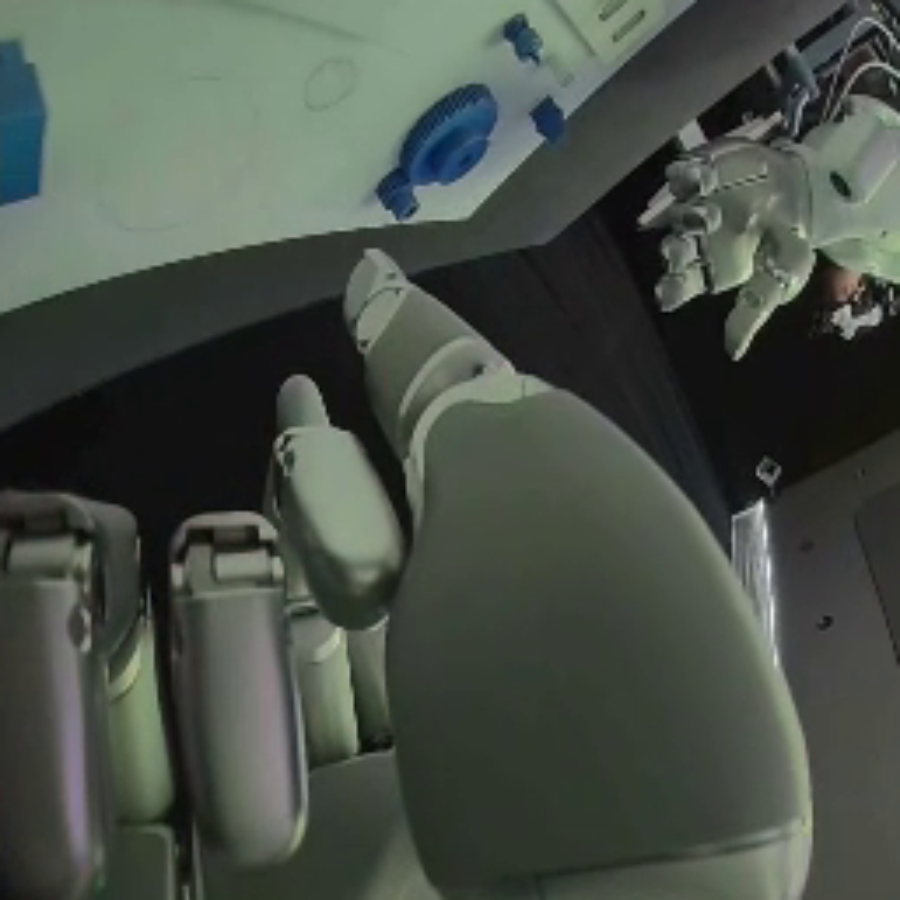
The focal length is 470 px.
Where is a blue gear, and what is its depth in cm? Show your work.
Location: (453, 131)
Opposite edges: (408, 181), (493, 97)
Size in the image = √((493 − 408)² + (181 − 97)²) = 120 px
Actual size ≈ 5.9 cm
Depth = focal length × actual size / size in the image = 470 × 5.9 / 120 = 23.1 cm
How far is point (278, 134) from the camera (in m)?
0.165
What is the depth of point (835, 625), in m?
1.596
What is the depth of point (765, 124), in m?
1.128
